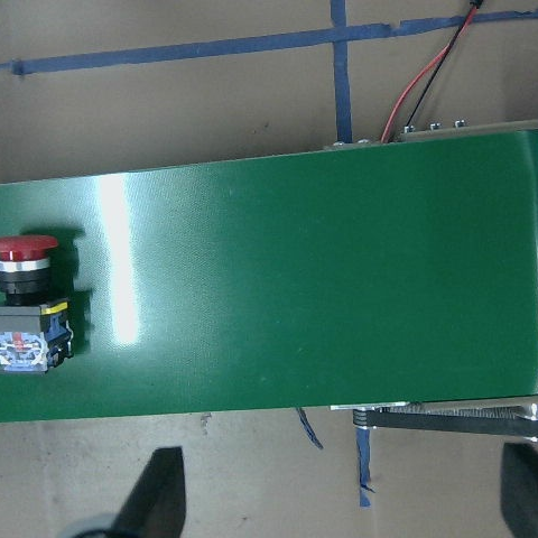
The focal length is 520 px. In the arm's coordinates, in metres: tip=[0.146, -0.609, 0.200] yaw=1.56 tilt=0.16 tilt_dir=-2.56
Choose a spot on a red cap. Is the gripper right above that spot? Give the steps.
Red cap: at (14, 247)
Going straight down, the gripper lands at: (345, 372)
Error right in the picture ≈ -0.189 m
Error up in the picture ≈ 0.077 m
Picture right, in the arm's axes = (cos(yaw), sin(yaw)) = (cos(1.56), sin(1.56)) = (0.011, 1.000)
Picture up, in the arm's axes = (-sin(yaw), cos(yaw)) = (-1.000, 0.011)
Move = error right × picture right + error up × picture up = -0.189 × (0.011, 1.000) + 0.077 × (-1.000, 0.011) = (-0.079, -0.188) m
Target = tip + move = (0.146, -0.609) + (-0.079, -0.188) = (0.067, -0.797) m
Distance to move = √((-0.079)² + (-0.188)²) = 0.204 m
Lined up (within 0.02 m)? 0.204 ≥ 0.02, so no
